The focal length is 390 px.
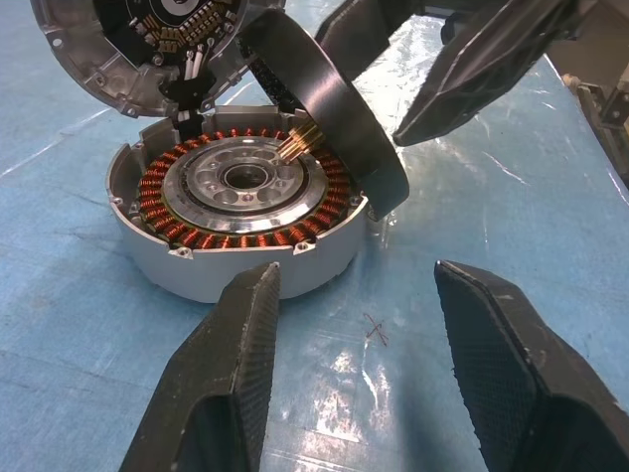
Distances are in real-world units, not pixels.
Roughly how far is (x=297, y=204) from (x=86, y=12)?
89mm

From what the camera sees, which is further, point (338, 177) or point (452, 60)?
point (338, 177)

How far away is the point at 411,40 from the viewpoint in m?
0.354

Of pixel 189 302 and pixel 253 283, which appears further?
pixel 189 302

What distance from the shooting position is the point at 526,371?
6.2 cm

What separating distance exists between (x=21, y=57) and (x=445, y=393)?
0.361m

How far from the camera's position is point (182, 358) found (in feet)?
0.219

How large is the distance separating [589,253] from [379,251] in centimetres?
9.2

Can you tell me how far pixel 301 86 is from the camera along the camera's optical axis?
0.111 m

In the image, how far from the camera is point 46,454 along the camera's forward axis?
0.101 m

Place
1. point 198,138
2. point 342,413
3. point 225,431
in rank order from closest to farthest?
point 225,431 → point 342,413 → point 198,138

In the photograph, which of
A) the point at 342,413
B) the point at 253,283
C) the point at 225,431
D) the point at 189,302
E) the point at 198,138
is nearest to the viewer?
the point at 225,431

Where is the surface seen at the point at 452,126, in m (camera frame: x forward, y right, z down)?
(0.117, 0.042, -0.033)

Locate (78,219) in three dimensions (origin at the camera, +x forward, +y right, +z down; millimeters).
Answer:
(164, -100, -7)

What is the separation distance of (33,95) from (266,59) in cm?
21.1

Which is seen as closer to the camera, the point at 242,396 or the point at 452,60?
the point at 242,396

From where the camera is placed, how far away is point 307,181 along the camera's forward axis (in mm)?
142

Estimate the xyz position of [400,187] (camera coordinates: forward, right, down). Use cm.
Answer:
(12.6, 2.8, -1.6)

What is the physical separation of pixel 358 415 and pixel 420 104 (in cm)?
9.2

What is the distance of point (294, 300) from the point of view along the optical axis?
0.141m

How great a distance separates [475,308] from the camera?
0.081m

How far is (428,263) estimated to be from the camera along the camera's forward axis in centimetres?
15.6

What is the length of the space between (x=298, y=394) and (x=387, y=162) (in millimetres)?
75
